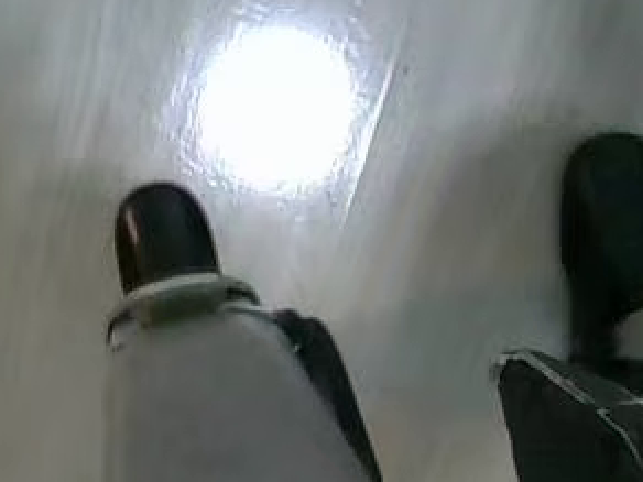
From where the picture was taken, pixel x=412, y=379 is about 65.9 centimetres away.
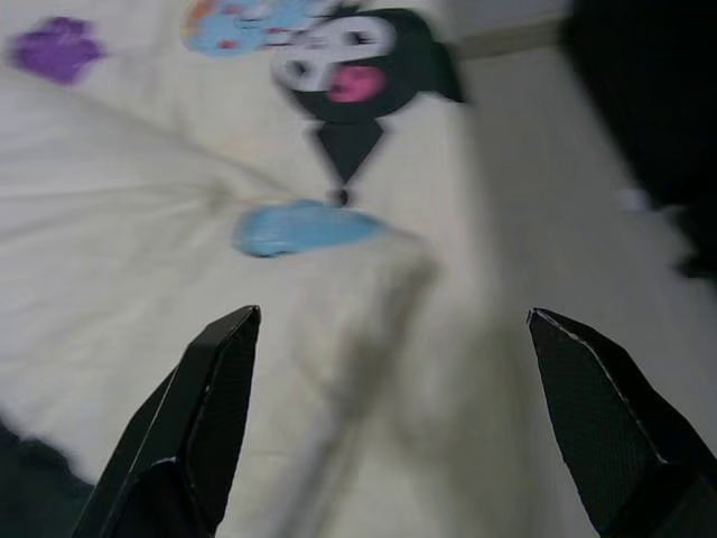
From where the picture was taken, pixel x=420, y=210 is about 34.2 centimetres away.
